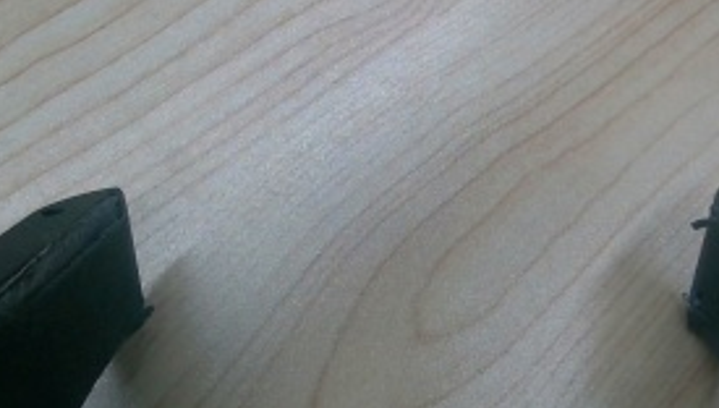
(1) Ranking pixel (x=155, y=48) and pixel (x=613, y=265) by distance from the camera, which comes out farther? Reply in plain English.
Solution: Pixel (x=155, y=48) is further away.
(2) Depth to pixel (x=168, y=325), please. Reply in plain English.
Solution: It's about 9.7 cm away.
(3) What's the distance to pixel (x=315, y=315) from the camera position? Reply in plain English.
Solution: Roughly 9.7 cm from the viewpoint.
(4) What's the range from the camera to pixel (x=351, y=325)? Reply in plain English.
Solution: 9.6 cm.
